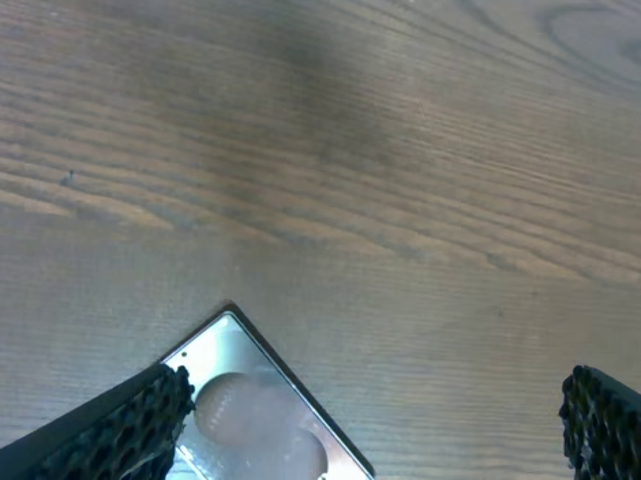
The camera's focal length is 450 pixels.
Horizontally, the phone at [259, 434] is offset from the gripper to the left.
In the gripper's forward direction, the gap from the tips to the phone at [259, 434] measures 5.3 inches.
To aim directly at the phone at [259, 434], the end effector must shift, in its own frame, down.
